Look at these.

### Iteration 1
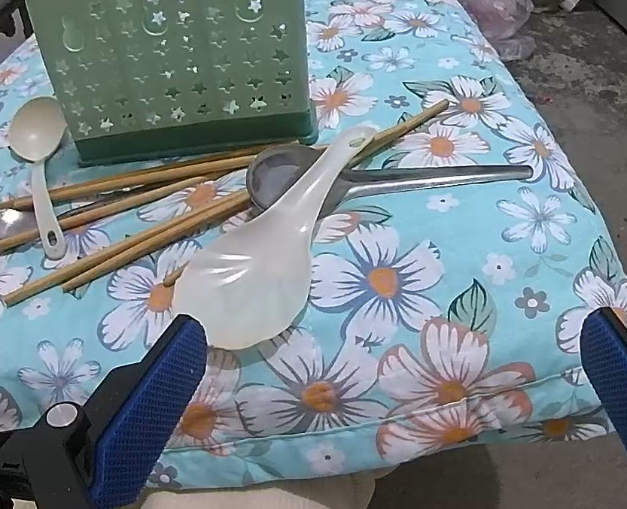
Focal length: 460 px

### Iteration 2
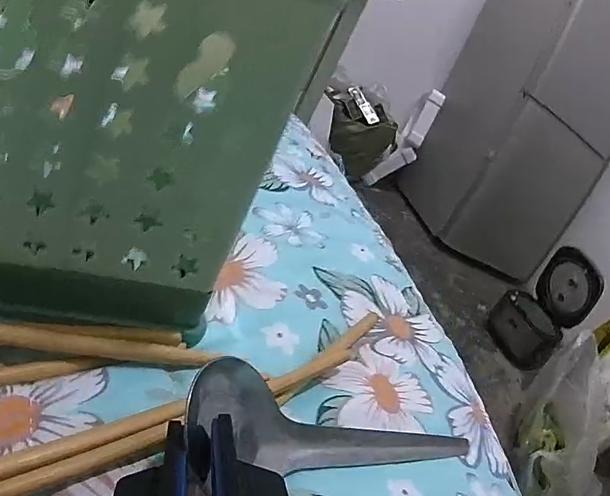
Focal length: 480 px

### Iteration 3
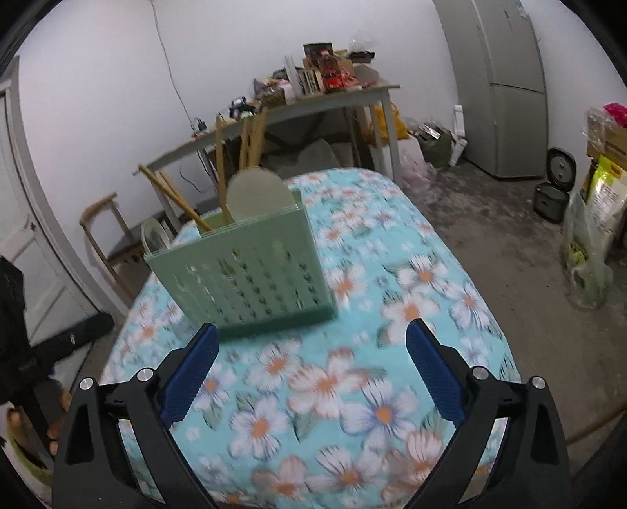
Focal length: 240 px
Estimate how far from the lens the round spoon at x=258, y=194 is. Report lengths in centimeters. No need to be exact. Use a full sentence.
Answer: In camera coordinates, the round spoon at x=258, y=194 has a depth of 20 centimetres.
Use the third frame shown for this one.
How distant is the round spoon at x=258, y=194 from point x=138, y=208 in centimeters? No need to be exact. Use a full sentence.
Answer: The estimated distance from the round spoon at x=258, y=194 to point x=138, y=208 is 171 centimetres.
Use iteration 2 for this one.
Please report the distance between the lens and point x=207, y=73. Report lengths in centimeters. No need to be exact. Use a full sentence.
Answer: The depth of point x=207, y=73 is 13 centimetres.
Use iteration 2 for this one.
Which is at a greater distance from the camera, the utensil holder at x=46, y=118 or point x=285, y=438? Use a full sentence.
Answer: Ranking the utensil holder at x=46, y=118 and point x=285, y=438 by depth, the farther comes out as point x=285, y=438.
